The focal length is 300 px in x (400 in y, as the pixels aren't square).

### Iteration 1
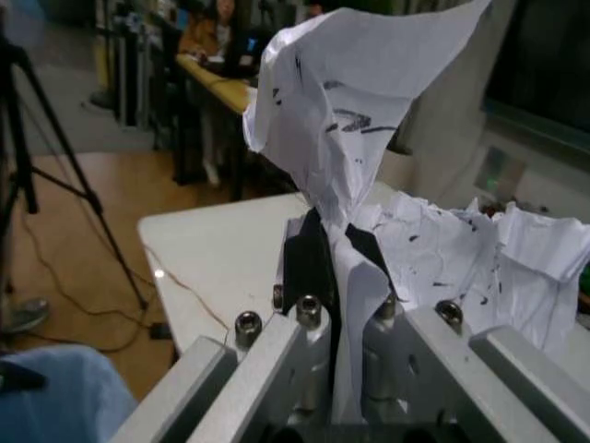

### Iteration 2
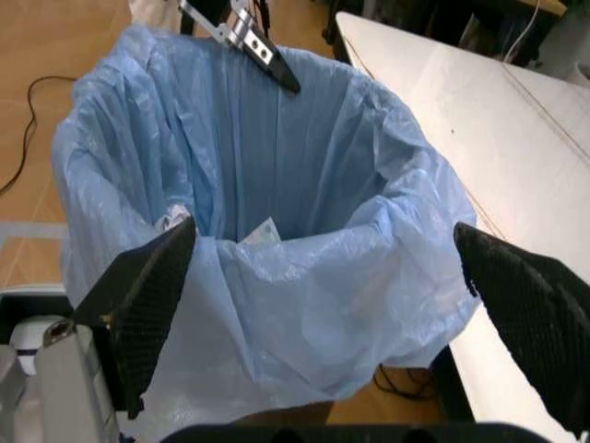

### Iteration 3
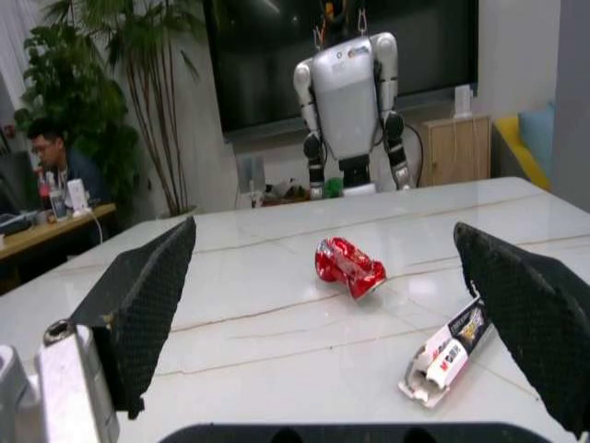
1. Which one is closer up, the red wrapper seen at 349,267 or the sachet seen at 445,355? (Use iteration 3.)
The sachet
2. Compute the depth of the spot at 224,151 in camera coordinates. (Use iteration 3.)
2.83 metres
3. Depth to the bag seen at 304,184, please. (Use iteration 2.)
0.33 metres
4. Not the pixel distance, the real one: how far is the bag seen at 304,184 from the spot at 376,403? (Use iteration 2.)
0.91 metres
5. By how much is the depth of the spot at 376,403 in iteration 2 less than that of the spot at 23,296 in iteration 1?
0.39 metres
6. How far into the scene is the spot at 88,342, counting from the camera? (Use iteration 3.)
0.07 metres
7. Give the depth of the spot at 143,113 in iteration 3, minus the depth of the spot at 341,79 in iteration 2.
2.42 metres
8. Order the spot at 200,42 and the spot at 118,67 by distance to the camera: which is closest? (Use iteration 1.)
The spot at 200,42
